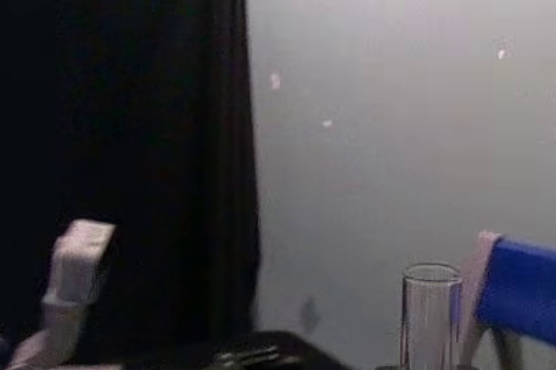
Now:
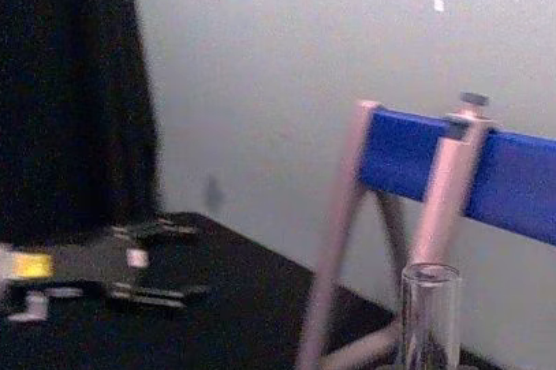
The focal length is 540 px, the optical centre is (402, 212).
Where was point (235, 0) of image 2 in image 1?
[347, 129]
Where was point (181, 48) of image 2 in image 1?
[291, 173]
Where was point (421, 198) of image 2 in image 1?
[555, 343]
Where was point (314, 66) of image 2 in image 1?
[423, 191]
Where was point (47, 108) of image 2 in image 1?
[166, 227]
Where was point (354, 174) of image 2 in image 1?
[471, 309]
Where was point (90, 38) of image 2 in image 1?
[211, 164]
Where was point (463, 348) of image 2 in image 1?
out of view
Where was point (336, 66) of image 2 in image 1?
[446, 192]
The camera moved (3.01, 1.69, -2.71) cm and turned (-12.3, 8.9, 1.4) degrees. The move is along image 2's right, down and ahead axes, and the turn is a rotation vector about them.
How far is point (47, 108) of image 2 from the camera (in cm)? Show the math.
In image 1: (166, 227)
Lens distortion: small
Corrected for the turn = (166, 227) rotated by (12.3, -8.9, -1.4) degrees = (51, 113)
Shift in y = 113 − 108 = 5 px, too small to triangulate
Depth ≈ 93.1 cm
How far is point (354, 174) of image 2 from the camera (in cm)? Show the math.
In image 1: (471, 309)
Lens distortion: small
Corrected for the turn = (471, 309) rotated by (12.3, -8.9, -1.4) degrees = (387, 191)
Shift in x = 387 − 354 = 33 px
Pixels from centre = 387 − 402 = -15 px
Depth = (focal length × move right − pixels from centre × move ahead) ÷ shift = (540 × 3.01 − (-15) × (-2.71)) ÷ 33 = (1625.4 − 40.65) ÷ 33 = 1584.75 ÷ 33 = 48.0 cm
